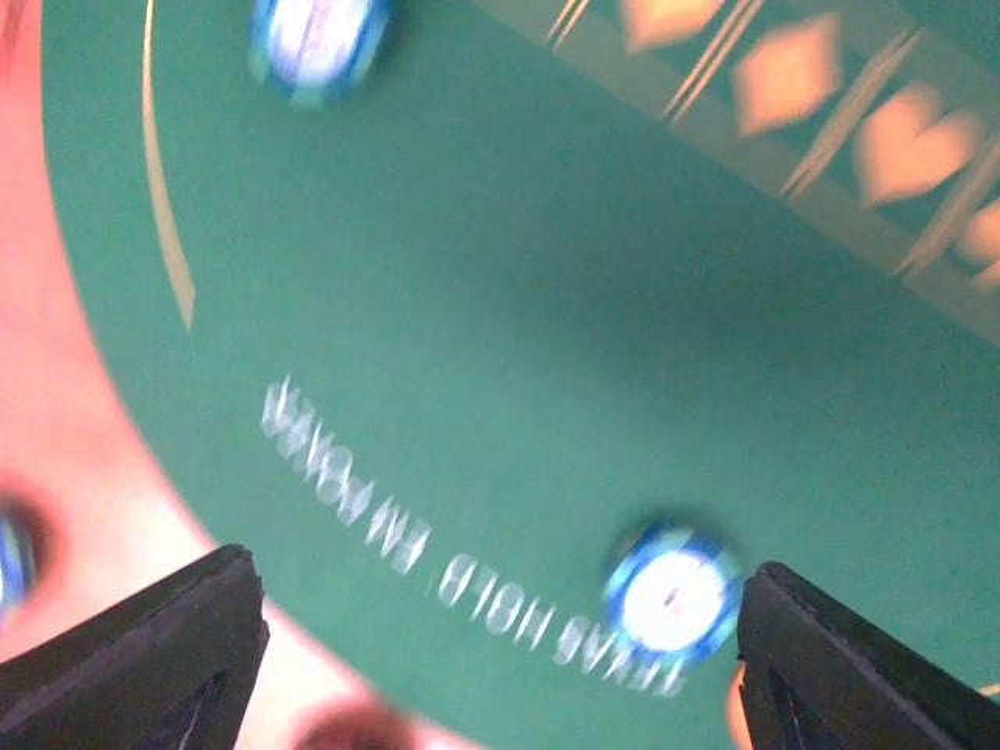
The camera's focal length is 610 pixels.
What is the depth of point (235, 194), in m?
0.196
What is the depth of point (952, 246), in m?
0.190
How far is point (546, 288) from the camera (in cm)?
19.4
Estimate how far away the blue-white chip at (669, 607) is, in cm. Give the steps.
True size ≈ 4.0 cm
Endpoints: (658, 660), (687, 529)
Size in the image = √((687 − 658)² + (660 − 529)²) = 134 px
Distance from the camera = focal length × true size / size in the image = 610 × 4.0 / 134 = 18.2 cm
